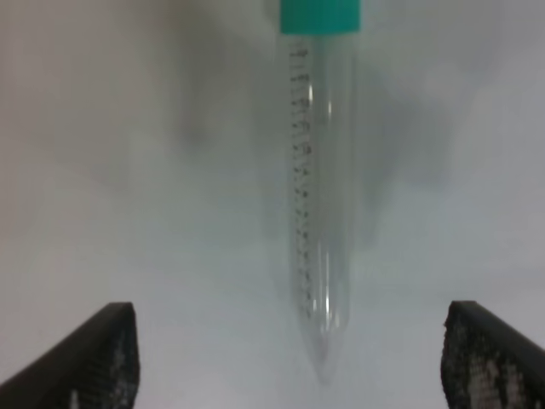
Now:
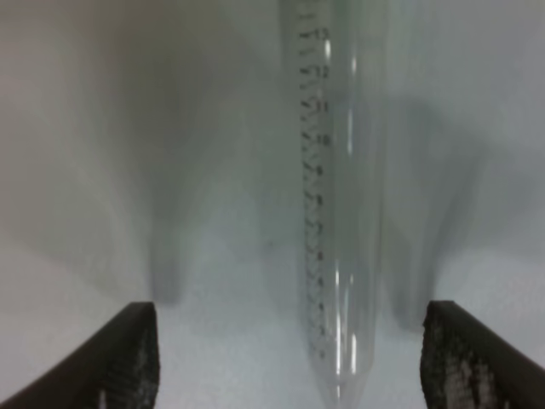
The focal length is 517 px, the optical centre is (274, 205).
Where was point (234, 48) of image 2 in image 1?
[251, 87]
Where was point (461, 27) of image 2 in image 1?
[417, 74]
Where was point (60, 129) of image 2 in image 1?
[119, 145]
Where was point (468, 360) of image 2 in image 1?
on the gripper
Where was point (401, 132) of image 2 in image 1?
[375, 150]
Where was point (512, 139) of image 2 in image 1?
[457, 156]
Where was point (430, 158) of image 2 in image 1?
[397, 170]
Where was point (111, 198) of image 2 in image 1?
[154, 199]
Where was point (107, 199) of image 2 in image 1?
[151, 200]
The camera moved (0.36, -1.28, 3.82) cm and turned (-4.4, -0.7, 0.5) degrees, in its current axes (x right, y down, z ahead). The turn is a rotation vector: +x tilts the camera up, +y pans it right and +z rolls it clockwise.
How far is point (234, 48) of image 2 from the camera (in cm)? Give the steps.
Same point in image 1: (251, 87)
Lens distortion: small
Without the rotation = (251, 87) rotated by (4.4, 0.7, -0.5) degrees = (256, 45)
Parallax in x = 256 - 234 = 22 px
Pixels from centre = 256 - 274 = -18 px
Depth = (focal length × move right - pixels from centre × move ahead) / parallax = (517 × 0.36 - (-18) × 3.82) / 22 = (186.12 - (-68.76)) / 22 = 254.88 / 22 = 11.6 cm
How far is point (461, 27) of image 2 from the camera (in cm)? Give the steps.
Same point in image 1: (417, 74)
Lens distortion: small
Without the rotation = (417, 74) rotated by (4.4, 0.7, -0.5) degrees = (426, 29)
Parallax in x = 426 - 461 = -35 px
Pixels from centre = 426 - 274 = 152 px
Depth = (focal length × move right - pixels from centre × move ahead) / parallax = (517 × 0.36 - 152 × 3.82) / (-35) = (186.12 - 580.64) / (-35) = -394.52 / (-35) = 11.3 cm
